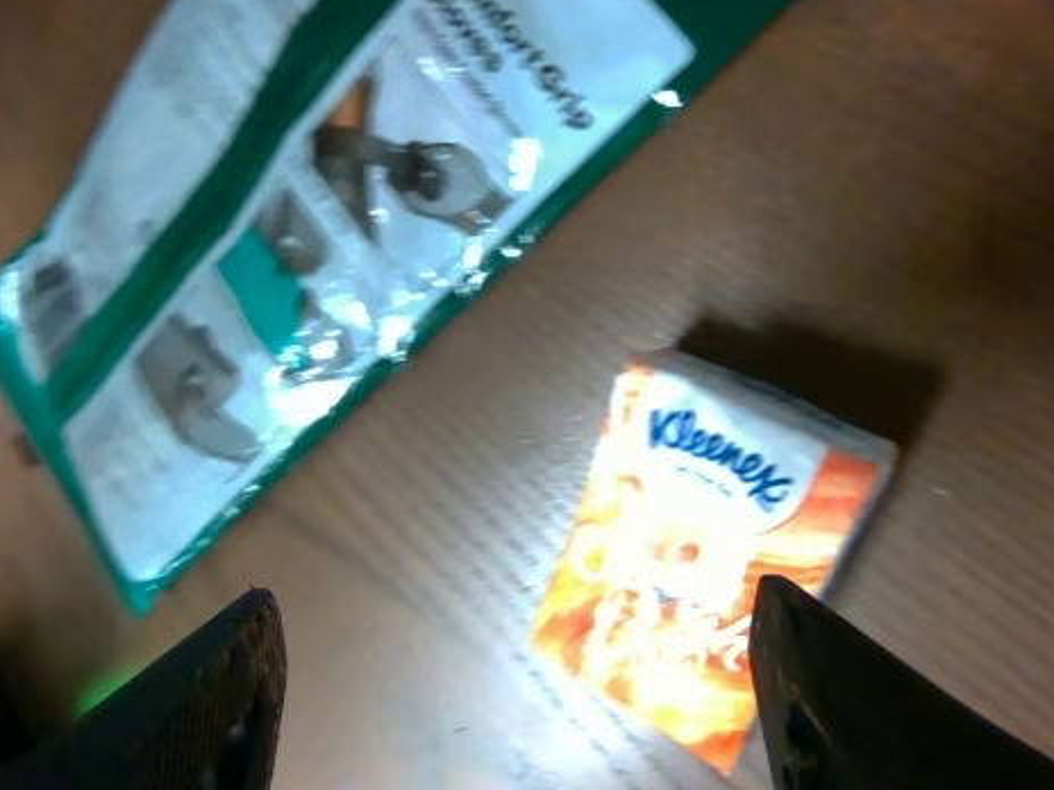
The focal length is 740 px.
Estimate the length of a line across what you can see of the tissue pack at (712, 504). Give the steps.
True size ≈ 7.4 cm
Endpoints: (611, 699), (773, 389)
Size in pixels = √((773 − 611)² + (699 − 389)²) = 350 px
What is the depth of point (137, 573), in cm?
25.4
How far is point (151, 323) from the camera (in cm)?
22.7
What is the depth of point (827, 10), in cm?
14.6
